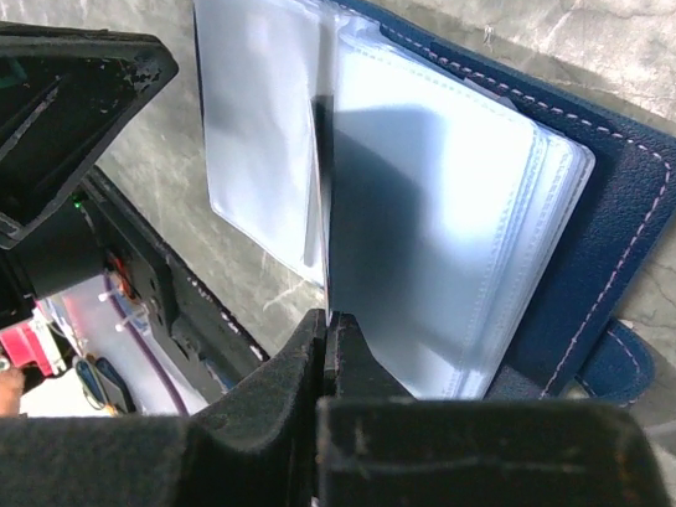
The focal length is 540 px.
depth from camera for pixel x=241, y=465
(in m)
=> 0.044
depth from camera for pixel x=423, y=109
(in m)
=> 0.119
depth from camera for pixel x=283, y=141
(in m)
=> 0.170
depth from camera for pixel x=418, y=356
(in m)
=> 0.157
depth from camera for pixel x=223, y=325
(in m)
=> 0.309
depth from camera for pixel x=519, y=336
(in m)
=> 0.130
